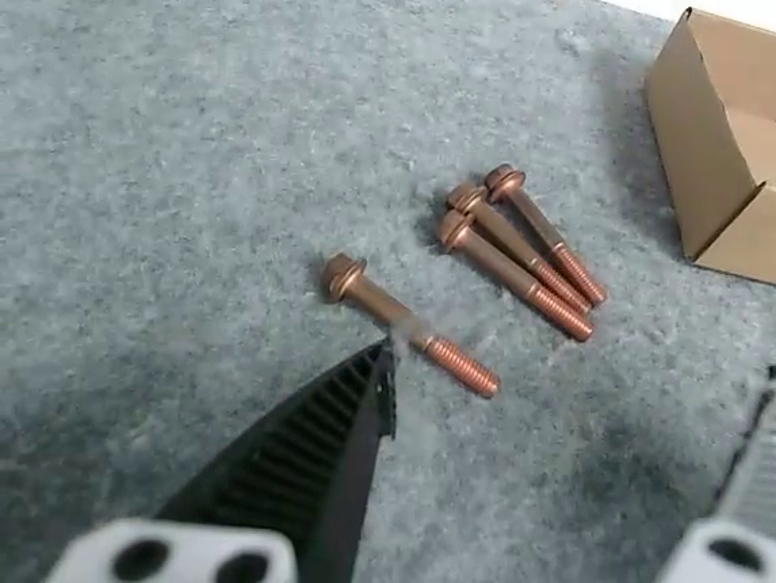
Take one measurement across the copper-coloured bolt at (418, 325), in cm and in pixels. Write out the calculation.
Real size ≈ 6.9 cm
Opposite edges: (325, 267), (484, 366)
Size in pixels = √((484 - 325)² + (366 - 267)²) = 187 px
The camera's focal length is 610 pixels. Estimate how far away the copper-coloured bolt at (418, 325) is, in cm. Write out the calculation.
Depth = focal length · real size / size in pixels = 610 · 6.9 / 187 = 22.5 cm
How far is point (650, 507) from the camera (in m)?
0.206
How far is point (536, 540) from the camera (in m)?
0.190
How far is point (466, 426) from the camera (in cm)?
20.9
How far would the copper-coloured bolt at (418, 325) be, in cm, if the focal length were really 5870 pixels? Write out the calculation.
Depth = focal length · real size / size in pixels = 5870 · 6.9 / 187 = 216.6 cm
